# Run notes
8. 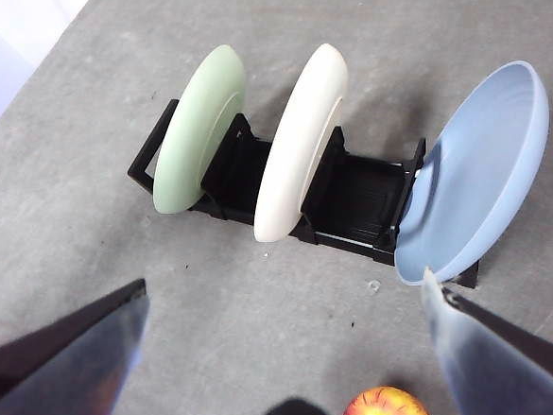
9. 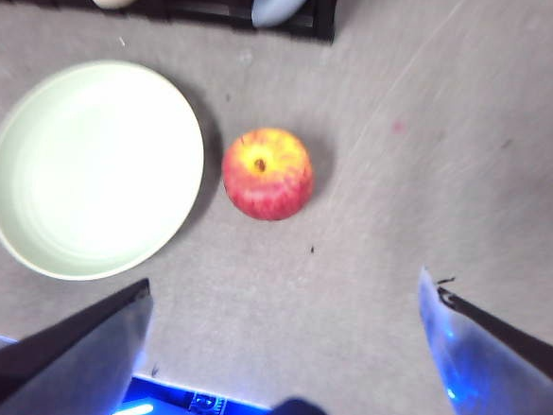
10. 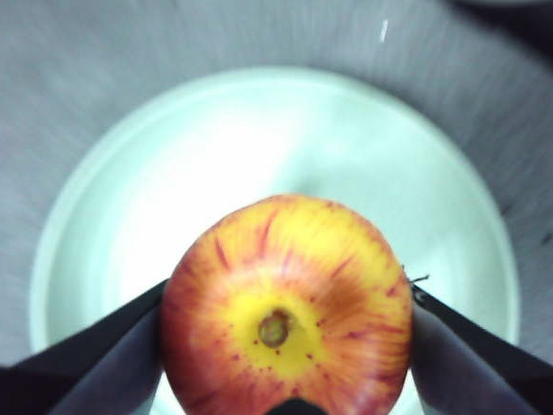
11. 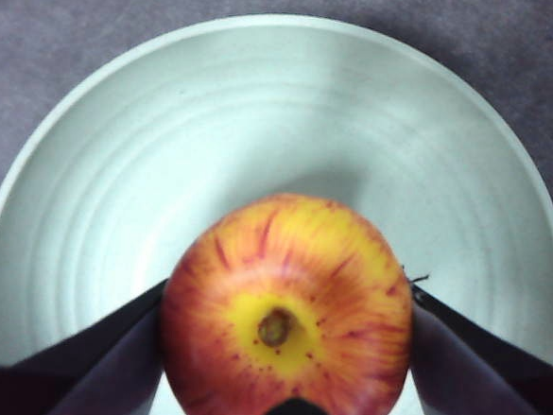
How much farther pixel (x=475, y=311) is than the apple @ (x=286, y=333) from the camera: 7 cm.
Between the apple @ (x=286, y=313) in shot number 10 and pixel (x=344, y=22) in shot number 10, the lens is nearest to the apple @ (x=286, y=313) in shot number 10.
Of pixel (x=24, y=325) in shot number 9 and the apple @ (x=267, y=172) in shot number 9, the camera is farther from pixel (x=24, y=325) in shot number 9.
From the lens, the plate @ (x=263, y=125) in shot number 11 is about 16 cm away.
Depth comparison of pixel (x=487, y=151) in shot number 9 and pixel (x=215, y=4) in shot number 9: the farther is pixel (x=215, y=4) in shot number 9.
